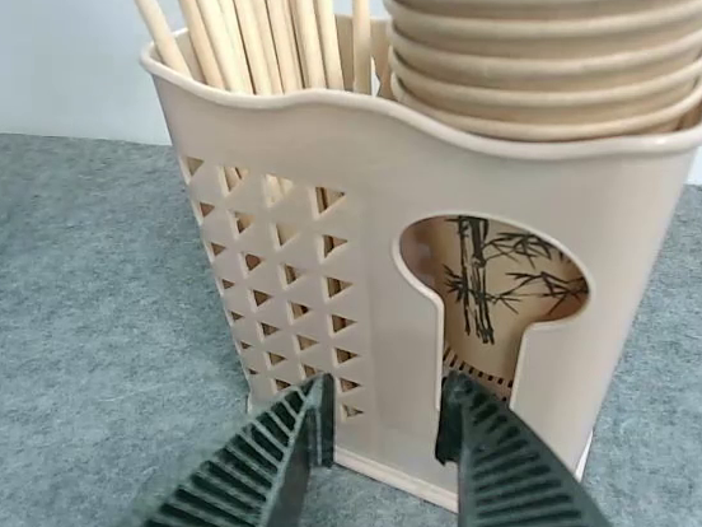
farther of the spot at (265, 387) and the spot at (3, 377) - the spot at (3, 377)
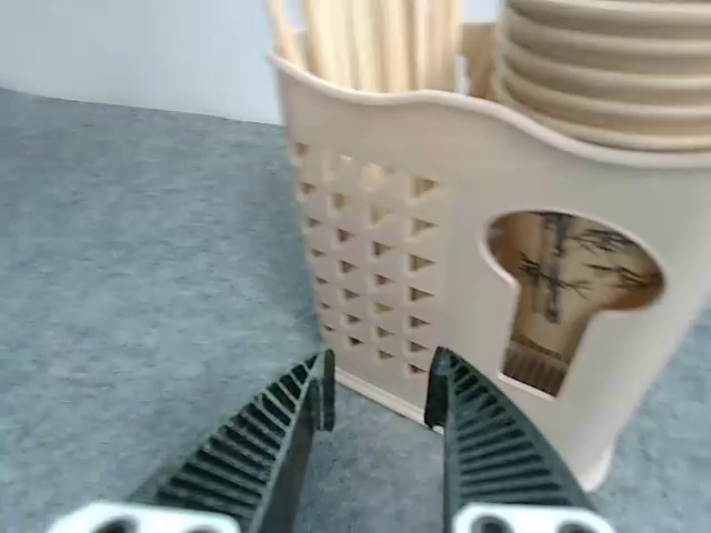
farther of the spot at (162, 107) and the spot at (13, 418) - the spot at (162, 107)
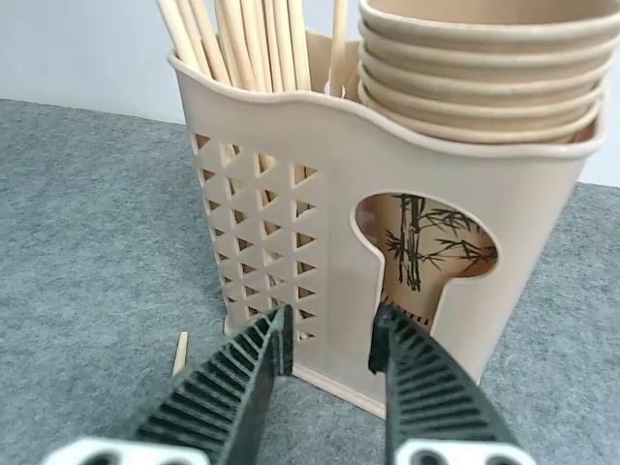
farther of the spot at (4, 343) and the spot at (401, 215) - the spot at (4, 343)
